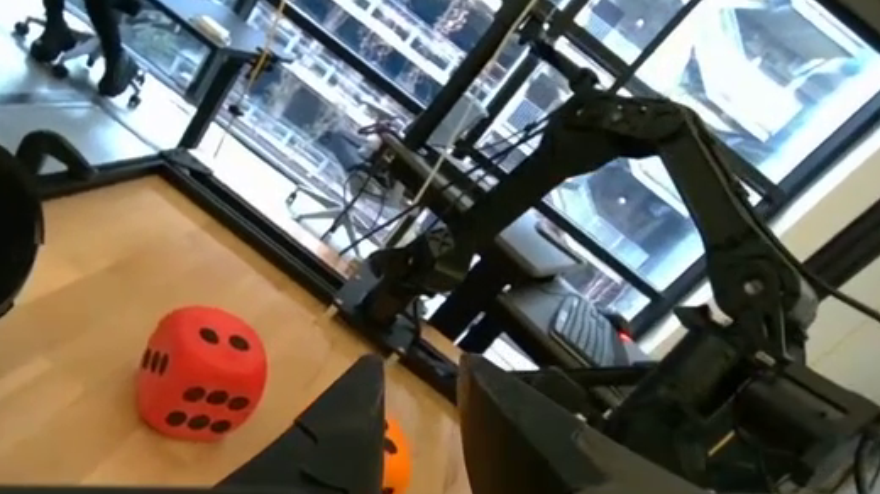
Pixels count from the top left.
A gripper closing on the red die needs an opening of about 4 inches.
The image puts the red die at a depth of 17 inches.
